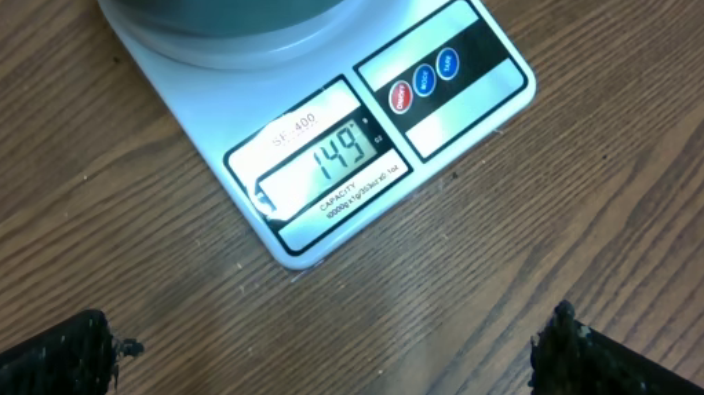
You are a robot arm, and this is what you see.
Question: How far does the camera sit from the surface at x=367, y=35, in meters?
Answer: 0.21 meters.

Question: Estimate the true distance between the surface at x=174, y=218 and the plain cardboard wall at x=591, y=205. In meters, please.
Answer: Not visible.

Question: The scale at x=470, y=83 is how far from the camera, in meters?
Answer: 0.21 meters.

